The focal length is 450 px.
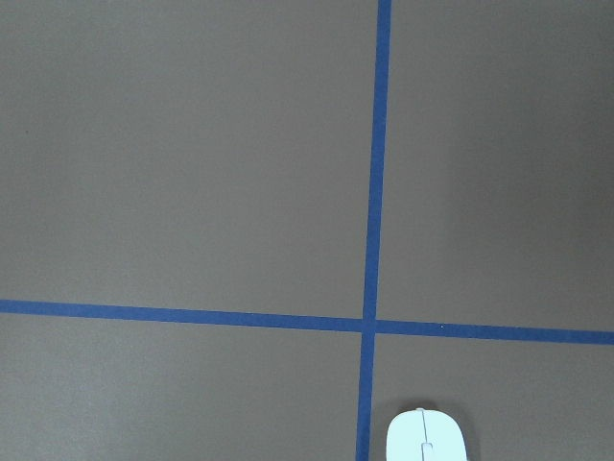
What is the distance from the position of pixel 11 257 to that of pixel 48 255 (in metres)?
0.029

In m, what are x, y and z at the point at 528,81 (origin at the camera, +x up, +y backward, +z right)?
(0.114, -0.334, 0.166)

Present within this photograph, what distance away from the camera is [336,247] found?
339mm

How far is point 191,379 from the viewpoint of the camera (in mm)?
341

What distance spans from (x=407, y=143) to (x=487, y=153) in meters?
0.061

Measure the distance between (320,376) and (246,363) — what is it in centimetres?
5.8

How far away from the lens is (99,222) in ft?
1.119

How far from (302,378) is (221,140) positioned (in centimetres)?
19.2

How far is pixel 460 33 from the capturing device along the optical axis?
334 millimetres

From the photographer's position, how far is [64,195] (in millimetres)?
341

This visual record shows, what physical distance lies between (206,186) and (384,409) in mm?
217

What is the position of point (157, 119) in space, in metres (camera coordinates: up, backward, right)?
(0.086, -0.339, -0.113)

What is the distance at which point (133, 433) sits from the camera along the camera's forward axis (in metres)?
0.341

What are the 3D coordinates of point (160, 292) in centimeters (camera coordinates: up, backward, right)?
(-4.6, -34.2, -11.2)

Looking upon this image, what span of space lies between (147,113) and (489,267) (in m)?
0.285

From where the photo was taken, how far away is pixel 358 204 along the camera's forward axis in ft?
1.109

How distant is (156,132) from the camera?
0.339 m

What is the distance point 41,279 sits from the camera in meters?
0.343
